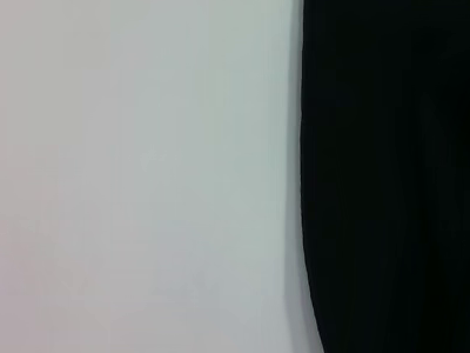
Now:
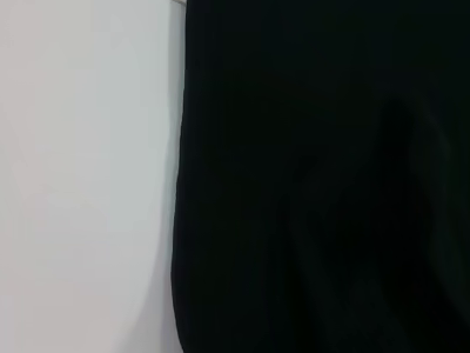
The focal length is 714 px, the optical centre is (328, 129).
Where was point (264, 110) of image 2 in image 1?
[384, 3]
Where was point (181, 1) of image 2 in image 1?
out of view
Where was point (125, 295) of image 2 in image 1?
[259, 171]
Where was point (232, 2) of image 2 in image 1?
out of view
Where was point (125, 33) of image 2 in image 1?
out of view
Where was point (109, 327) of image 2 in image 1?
[246, 200]
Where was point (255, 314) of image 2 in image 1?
[386, 201]
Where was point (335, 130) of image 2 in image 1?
[455, 29]
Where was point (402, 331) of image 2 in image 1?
out of view
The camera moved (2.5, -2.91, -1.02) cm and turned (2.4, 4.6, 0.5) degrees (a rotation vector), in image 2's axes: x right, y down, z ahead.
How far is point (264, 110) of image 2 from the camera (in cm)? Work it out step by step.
Same point in image 1: (384, 3)
Lens distortion: small
Without the rotation = (384, 3) rotated by (-2.4, -4.6, -0.5) degrees = (325, 34)
Parallax in y = 34 - 110 = -76 px
Pixels from centre = 34 - 129 = -95 px
Depth = (focal length * move down - pixels from centre * move ahead) / parallax = (714 * (-2.91) - (-95) * (-1.02)) / (-76) = (-2077.74 - 96.9) / (-76) = -2174.64 / (-76) = 28.6 cm
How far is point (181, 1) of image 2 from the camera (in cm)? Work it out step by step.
Same point in image 1: out of view, so can't triangulate
Depth ~ 29.6 cm
